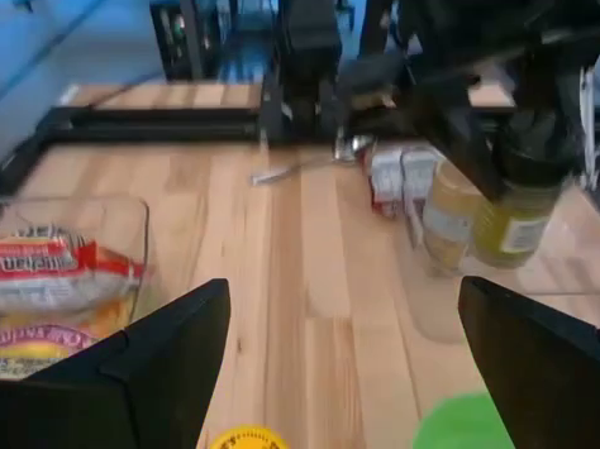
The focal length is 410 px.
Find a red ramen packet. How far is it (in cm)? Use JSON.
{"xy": [37, 271], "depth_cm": 29.6}
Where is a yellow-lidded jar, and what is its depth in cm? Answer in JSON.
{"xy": [453, 197], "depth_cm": 37.0}
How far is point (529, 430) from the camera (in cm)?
8.0
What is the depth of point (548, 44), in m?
0.230
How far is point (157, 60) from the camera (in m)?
2.895
